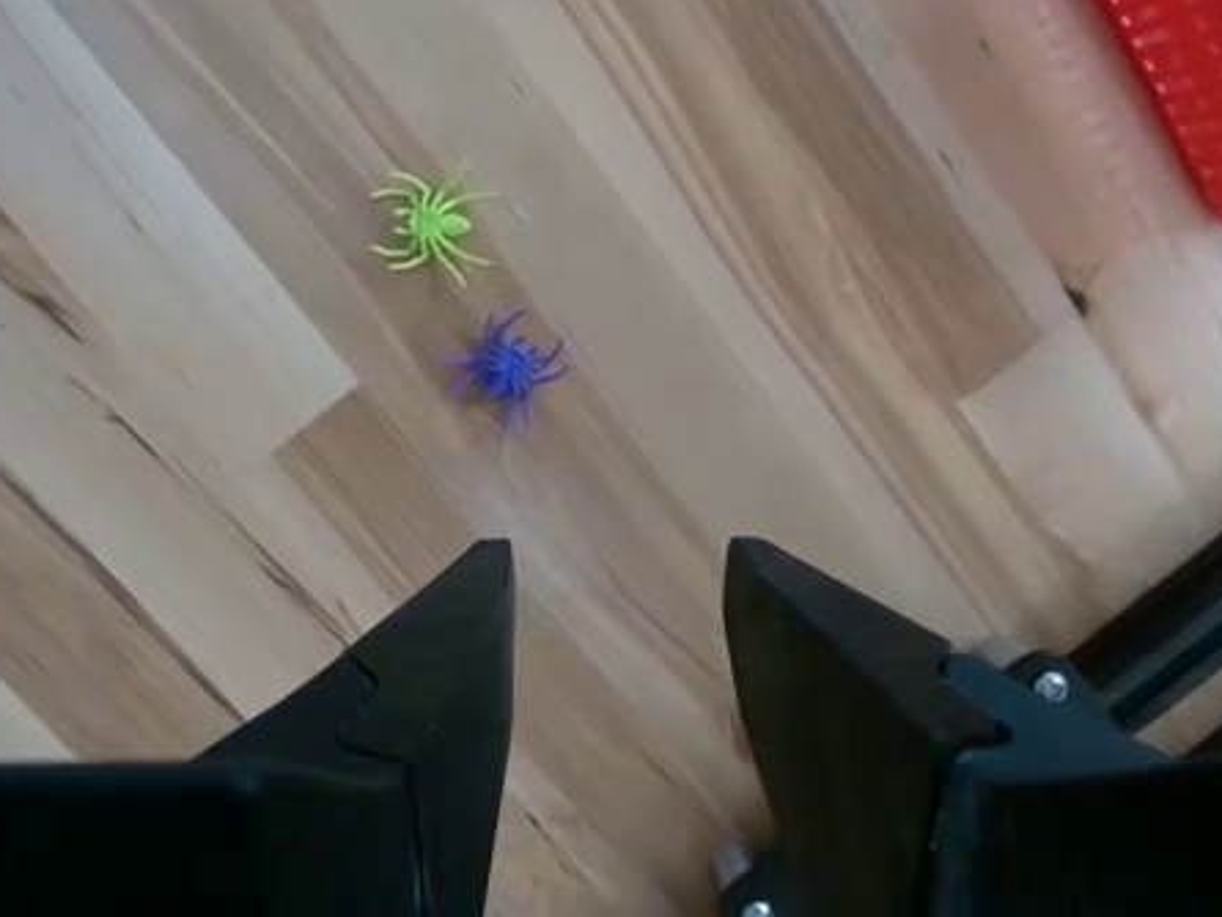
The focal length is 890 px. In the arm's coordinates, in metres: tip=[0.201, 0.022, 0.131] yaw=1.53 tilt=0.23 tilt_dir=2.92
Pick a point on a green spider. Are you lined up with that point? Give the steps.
Green spider: at (432, 231)
Where the gripper would land: (563, 423)
Gap right in the picture ≈ -0.036 m
Gap up in the picture ≈ 0.054 m
Picture right, in the arm's axes = (cos(yaw), sin(yaw)) = (cos(1.53), sin(1.53)) = (0.041, 0.999)
Picture up, in the arm's axes = (-sin(yaw), cos(yaw)) = (-0.999, 0.041)
Move = gap right · picture right + gap up · picture up = -0.036 · (0.041, 0.999) + 0.054 · (-0.999, 0.041) = (-0.055, -0.034) m
New position = tip + move = (0.201, 0.022) + (-0.055, -0.034) = (0.146, -0.012) m
Distance to move = √((-0.055)² + (-0.034)²) = 0.065 m
Lined up (within 0.02 m)? 0.065 ≥ 0.02, so no
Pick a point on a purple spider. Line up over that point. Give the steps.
Purple spider: at (506, 369)
Where the gripper would land: (563, 423)
Gap right in the picture ≈ -0.017 m
Gap up in the picture ≈ 0.016 m
Picture right, in the arm's axes = (cos(yaw), sin(yaw)) = (cos(1.53), sin(1.53)) = (0.041, 0.999)
Picture up, in the arm's axes = (-sin(yaw), cos(yaw)) = (-0.999, 0.041)
Move = gap right · picture right + gap up · picture up = -0.017 · (0.041, 0.999) + 0.016 · (-0.999, 0.041) = (-0.017, -0.016) m
New position = tip + move = (0.201, 0.022) + (-0.017, -0.016) = (0.184, 0.006) m
Distance to move = √((-0.017)² + (-0.016)²) = 0.023 m
Already lined up (within 0.02 m)? 0.023 ≥ 0.02, so no
